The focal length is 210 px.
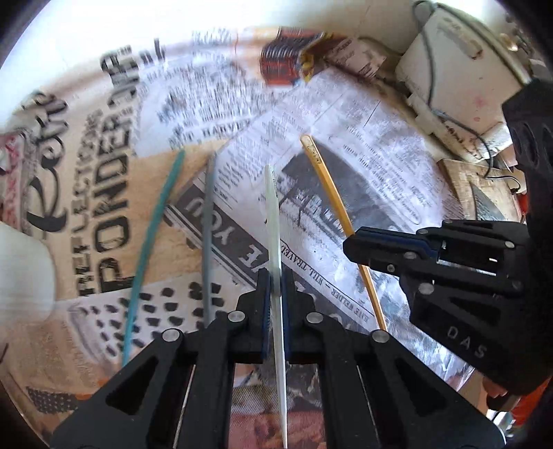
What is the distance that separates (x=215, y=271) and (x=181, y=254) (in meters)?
0.029

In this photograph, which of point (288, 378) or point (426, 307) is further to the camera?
point (288, 378)

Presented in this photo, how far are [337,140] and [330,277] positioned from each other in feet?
0.449

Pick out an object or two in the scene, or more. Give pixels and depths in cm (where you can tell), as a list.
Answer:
- grey utensil (209, 242): 15.0 cm
- teal utensil (152, 238): 14.2 cm
- wooden board (480, 190)
- white stick-like utensil (273, 207)

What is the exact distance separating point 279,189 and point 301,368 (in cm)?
14.5

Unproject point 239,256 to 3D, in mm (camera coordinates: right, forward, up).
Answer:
(-28, 152, -25)

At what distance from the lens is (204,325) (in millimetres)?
132

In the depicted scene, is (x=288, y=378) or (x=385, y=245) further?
(x=288, y=378)

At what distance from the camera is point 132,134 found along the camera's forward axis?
0.163m

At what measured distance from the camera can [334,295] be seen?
157 millimetres

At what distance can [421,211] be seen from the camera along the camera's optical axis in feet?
0.662

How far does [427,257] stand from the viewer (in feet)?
0.298

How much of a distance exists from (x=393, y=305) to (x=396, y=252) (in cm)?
9.4

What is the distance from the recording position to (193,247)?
14.8cm

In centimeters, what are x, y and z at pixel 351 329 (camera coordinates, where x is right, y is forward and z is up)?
(6.1, 15.1, -8.8)

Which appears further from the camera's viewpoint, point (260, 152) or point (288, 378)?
point (260, 152)

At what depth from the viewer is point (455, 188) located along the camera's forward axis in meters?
0.210

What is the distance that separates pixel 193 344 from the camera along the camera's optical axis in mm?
66
